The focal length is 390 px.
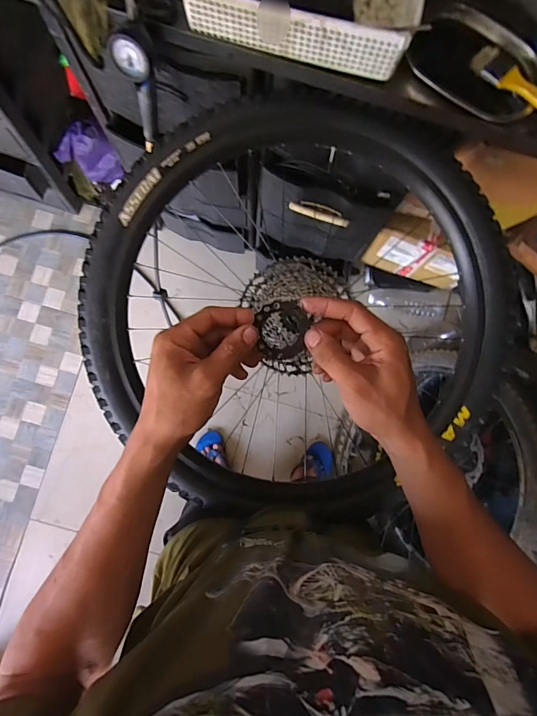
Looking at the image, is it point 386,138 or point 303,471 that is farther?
point 303,471

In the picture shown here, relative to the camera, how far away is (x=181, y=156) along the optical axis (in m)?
0.644

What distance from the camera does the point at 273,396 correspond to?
4.528ft

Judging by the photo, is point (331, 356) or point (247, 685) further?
point (331, 356)

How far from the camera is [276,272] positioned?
0.648m

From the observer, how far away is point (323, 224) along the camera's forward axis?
967 millimetres

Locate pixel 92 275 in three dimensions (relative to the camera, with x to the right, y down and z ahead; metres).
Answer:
(-0.294, -0.139, 0.657)

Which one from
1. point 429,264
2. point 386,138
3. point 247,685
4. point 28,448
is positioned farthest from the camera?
point 28,448

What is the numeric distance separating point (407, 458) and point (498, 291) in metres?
0.452

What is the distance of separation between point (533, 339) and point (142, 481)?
124.5cm

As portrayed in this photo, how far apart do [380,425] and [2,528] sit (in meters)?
1.444

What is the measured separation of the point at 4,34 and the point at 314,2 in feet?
2.401

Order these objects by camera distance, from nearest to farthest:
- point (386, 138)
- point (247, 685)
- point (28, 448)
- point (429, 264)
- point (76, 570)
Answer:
point (247, 685)
point (76, 570)
point (386, 138)
point (429, 264)
point (28, 448)

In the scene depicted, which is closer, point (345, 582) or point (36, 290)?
point (345, 582)

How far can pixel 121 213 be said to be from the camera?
2.124 ft

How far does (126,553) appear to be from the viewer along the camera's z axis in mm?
341

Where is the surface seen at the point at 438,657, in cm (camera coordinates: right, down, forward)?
(10.5, 18.6, 24.4)

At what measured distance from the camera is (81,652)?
1.060ft

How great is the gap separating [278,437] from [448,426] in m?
0.773

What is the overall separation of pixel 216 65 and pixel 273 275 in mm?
331

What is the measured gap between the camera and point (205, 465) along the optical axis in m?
0.692

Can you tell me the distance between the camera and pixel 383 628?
0.268 m

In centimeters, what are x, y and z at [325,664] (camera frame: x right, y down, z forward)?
(3.5, 19.0, 24.3)
